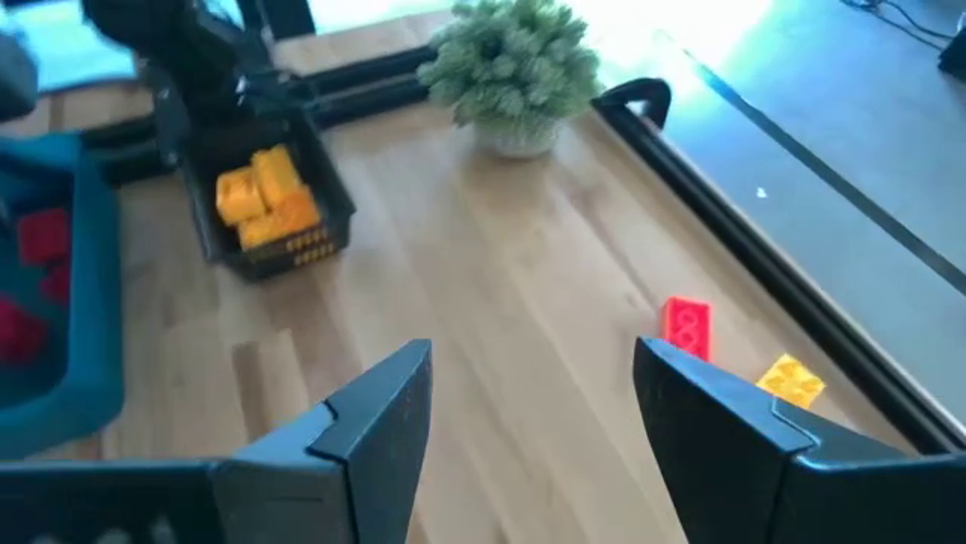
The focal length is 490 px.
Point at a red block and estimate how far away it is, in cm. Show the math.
Pixel: (686, 327)
Endpoints: (658, 329), (711, 329)
Apparent span = 711 − 658 = 53 px
True span ≈ 3.8 cm
Depth = focal length × true span ÷ apparent span = 490 × 3.8 ÷ 53 = 35.1 cm
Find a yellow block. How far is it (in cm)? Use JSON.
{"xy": [790, 377], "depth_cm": 34.3}
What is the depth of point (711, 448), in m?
0.076
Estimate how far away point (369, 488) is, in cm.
6.6
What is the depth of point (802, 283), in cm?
39.4
